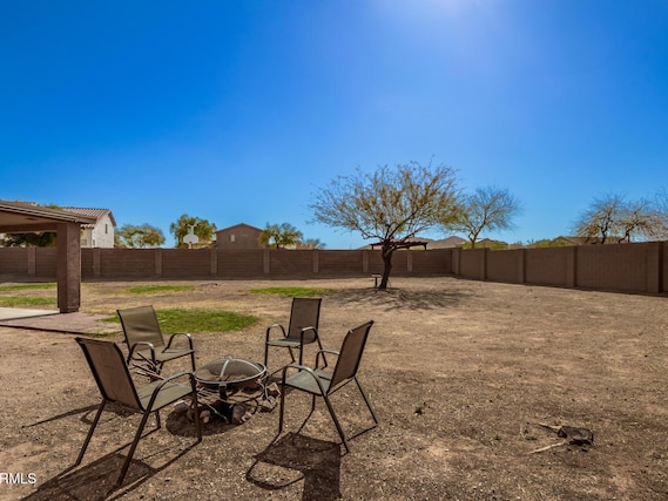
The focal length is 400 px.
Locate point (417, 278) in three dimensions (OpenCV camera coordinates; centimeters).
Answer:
(525, 178, 2545)

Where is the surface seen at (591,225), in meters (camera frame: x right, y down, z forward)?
(17.92, -1.71, 28.32)

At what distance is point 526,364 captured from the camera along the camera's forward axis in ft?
18.2

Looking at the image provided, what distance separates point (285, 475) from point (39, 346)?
5.77 meters

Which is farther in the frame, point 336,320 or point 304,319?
point 336,320

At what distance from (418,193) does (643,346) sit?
39.9ft

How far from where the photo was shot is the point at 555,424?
359 cm

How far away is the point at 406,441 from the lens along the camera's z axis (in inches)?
127

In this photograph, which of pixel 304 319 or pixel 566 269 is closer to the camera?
pixel 304 319

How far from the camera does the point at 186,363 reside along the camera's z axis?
5.50 m

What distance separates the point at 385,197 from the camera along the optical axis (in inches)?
715

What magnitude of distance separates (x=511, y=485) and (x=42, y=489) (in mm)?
3029

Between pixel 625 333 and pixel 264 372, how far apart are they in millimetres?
7270

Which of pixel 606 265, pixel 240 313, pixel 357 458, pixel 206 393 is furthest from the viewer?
pixel 606 265

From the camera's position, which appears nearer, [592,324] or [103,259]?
[592,324]

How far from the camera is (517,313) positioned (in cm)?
1028

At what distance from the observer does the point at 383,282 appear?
1797 centimetres

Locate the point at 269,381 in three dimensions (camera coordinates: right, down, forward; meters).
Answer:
(-0.75, 1.52, 4.63)

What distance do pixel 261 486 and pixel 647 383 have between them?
4607 millimetres

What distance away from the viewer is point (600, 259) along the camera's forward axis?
1627 cm

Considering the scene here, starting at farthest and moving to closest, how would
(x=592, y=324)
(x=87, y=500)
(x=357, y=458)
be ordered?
(x=592, y=324) → (x=357, y=458) → (x=87, y=500)

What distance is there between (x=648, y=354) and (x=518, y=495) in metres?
4.93

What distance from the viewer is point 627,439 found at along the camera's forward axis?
3293mm
